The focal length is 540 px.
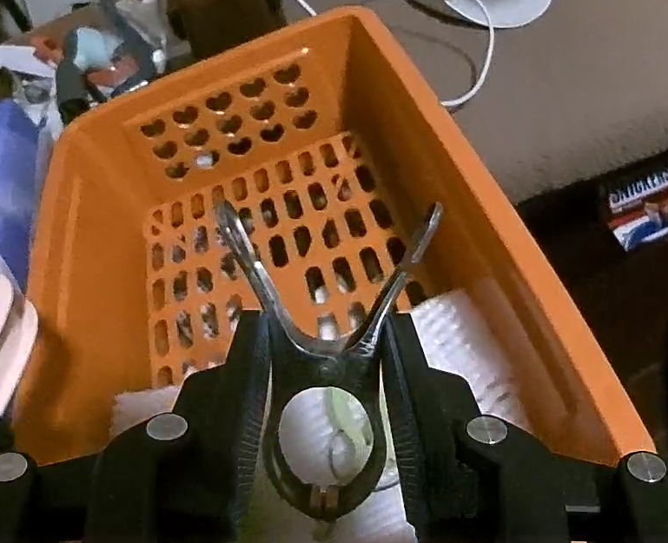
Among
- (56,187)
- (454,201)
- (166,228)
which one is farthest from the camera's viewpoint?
(166,228)

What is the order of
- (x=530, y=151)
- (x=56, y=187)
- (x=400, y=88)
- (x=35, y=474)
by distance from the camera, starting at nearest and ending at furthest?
(x=35, y=474)
(x=400, y=88)
(x=56, y=187)
(x=530, y=151)

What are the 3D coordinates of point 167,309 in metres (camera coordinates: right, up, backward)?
(-0.104, -0.026, -0.324)

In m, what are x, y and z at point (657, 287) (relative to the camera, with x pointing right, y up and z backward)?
(0.516, -0.043, -0.747)

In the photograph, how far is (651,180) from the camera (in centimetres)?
85.6

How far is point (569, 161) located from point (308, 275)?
0.337m

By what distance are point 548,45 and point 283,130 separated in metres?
0.348

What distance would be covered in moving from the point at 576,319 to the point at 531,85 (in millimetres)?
402

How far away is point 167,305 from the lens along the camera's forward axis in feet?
1.069

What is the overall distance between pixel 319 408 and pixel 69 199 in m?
0.202

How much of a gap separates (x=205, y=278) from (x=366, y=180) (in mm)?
125

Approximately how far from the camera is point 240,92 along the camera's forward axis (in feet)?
1.147

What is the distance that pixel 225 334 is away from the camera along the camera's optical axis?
30.4 centimetres

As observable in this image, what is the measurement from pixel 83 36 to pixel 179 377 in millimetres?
590

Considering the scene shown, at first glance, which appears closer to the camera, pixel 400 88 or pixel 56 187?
pixel 400 88

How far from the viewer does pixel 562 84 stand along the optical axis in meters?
0.501

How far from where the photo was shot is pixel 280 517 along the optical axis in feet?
0.711

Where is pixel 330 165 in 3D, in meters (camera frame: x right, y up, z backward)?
(-0.002, 0.076, -0.378)

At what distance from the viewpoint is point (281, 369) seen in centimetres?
12.2

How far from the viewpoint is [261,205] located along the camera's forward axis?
357 mm

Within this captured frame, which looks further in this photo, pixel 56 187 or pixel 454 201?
pixel 56 187

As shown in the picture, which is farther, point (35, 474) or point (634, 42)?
point (634, 42)

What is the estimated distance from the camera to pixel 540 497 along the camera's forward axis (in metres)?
0.068
